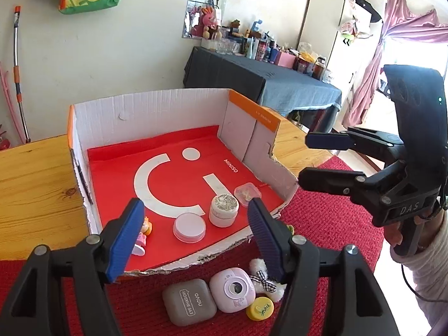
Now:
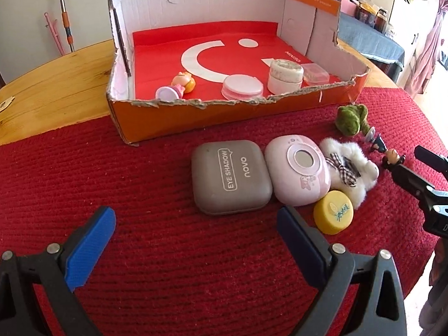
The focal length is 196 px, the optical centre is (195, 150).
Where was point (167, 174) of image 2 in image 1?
[147, 303]
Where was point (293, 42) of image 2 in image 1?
[232, 145]
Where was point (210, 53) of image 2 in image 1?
[159, 174]
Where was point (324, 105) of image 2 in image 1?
hidden
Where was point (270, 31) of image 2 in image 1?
[211, 133]
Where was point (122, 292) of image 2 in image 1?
out of view
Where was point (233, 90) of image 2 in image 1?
[183, 235]
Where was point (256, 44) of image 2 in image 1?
[198, 155]
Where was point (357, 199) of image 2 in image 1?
[277, 297]
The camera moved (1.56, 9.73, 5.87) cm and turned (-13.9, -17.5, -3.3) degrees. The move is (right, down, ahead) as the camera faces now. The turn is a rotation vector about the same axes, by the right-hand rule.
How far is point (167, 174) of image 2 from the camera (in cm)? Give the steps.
Match in image 1: (147, 303)
Lens distortion: too large to triangulate
Estimated depth ≈ 13.5 cm
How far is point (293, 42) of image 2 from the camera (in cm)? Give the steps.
Match in image 1: (232, 145)
Lens distortion: too large to triangulate
Estimated depth ≈ 26.8 cm
